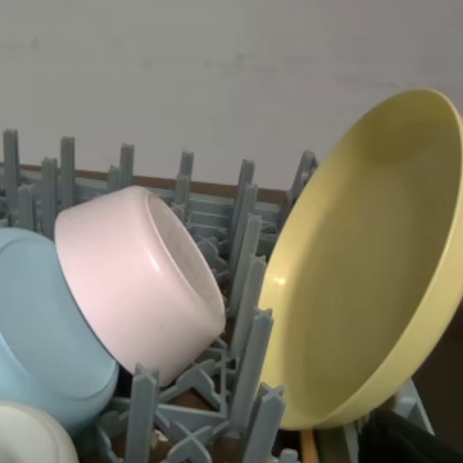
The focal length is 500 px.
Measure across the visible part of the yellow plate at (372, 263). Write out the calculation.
Actual span ~ 16.6 cm
Opposite edges: (289, 428), (452, 103)
Span in pixels = sqrt((452 - 289)**2 + (428 - 103)**2) = 364 px
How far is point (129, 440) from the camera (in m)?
0.23
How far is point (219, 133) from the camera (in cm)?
58.9
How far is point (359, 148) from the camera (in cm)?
30.3
